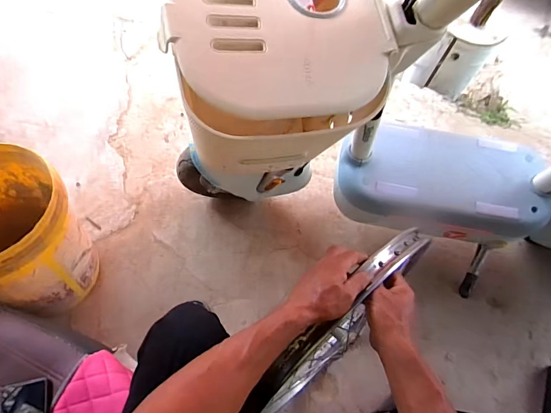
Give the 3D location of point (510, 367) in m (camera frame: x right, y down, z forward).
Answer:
(0.649, 0.451, 1.015)

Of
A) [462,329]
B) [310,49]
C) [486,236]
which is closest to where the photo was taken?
[310,49]

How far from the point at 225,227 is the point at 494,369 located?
854 mm

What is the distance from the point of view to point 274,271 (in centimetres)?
105.1

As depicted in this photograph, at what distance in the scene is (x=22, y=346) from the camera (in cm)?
58.9

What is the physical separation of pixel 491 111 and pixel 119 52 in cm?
155.5

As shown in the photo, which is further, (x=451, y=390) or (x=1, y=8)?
(x=1, y=8)

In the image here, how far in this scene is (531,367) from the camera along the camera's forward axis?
102.2cm

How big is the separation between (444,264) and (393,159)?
1.151ft

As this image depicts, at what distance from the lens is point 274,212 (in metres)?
1.171

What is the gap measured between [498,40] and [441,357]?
117.6cm

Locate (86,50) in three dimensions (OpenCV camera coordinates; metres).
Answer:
(-0.773, -0.630, 1.516)

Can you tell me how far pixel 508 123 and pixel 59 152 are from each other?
1.646 m

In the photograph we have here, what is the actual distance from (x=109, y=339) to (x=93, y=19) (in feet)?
4.550

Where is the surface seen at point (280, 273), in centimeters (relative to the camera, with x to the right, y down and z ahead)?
(1.3, 19.6, 104.2)

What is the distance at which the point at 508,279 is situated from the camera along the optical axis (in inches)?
46.54

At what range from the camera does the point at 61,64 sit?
4.770 ft

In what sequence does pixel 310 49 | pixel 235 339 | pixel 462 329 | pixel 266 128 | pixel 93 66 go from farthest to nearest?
pixel 93 66, pixel 462 329, pixel 266 128, pixel 310 49, pixel 235 339

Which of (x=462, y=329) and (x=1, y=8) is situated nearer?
(x=462, y=329)

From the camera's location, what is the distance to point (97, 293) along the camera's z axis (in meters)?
0.974

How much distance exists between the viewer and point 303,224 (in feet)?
3.807

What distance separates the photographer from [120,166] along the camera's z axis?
1.210 m

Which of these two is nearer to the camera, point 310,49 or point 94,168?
point 310,49
